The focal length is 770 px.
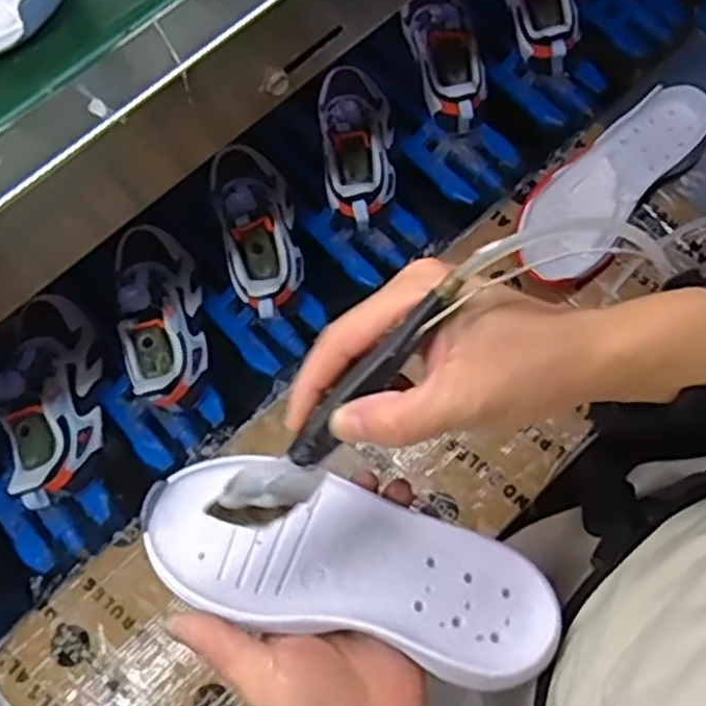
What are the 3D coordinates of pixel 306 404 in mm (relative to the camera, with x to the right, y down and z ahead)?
(-19, 22, 331)

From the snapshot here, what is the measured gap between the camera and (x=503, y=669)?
38.0 centimetres

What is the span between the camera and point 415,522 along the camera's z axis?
1.361 ft

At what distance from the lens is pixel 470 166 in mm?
790

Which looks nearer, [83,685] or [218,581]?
[218,581]

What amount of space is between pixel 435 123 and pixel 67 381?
0.45 meters

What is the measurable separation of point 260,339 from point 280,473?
44.2 centimetres

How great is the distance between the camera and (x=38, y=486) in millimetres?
676

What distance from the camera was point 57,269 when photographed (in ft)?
2.55

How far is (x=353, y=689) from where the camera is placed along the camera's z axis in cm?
38.3

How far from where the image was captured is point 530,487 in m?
0.67

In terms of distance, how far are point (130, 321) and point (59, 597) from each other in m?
0.24

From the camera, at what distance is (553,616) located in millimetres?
389

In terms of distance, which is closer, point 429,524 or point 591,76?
point 429,524

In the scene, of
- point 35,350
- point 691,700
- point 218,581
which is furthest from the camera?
point 35,350

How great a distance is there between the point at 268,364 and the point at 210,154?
229mm

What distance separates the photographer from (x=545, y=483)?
67.2 cm

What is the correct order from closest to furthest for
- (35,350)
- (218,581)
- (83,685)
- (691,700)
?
(691,700)
(218,581)
(83,685)
(35,350)

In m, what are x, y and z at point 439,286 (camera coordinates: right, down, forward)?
(0.035, -0.026, 0.302)

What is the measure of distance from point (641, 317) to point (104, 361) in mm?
583

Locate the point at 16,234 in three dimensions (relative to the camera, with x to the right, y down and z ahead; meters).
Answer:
(-0.320, -0.114, 0.759)

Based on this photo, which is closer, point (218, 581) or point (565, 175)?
point (218, 581)

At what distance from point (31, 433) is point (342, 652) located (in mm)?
407
